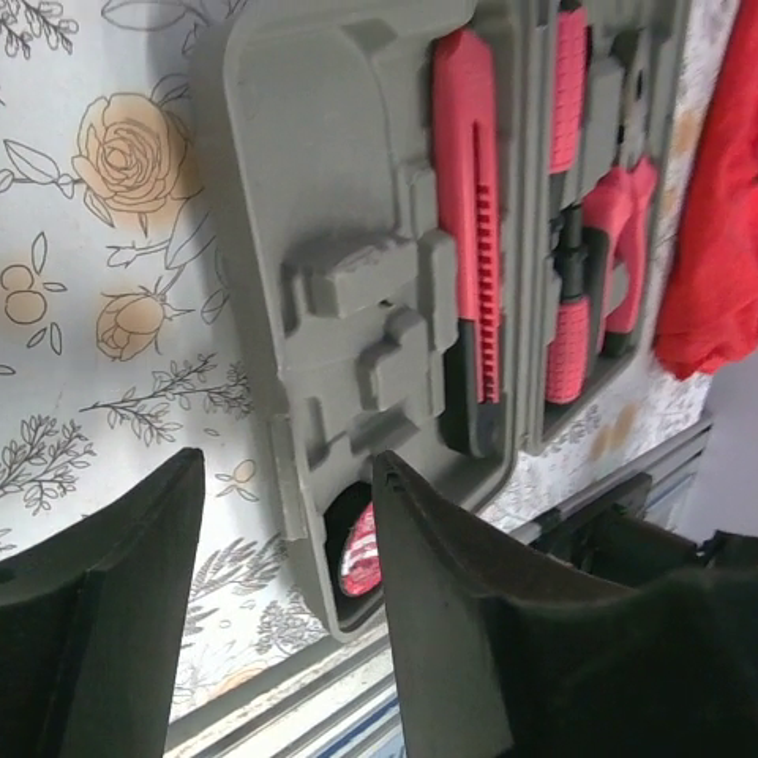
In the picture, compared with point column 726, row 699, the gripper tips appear higher.
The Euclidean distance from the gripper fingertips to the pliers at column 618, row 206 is 0.207m.
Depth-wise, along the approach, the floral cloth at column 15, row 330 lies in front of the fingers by 0.014m.
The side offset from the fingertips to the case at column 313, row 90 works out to 0.007m right.
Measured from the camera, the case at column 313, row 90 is 0.155m away.
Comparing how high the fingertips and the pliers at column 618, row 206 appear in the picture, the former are lower.
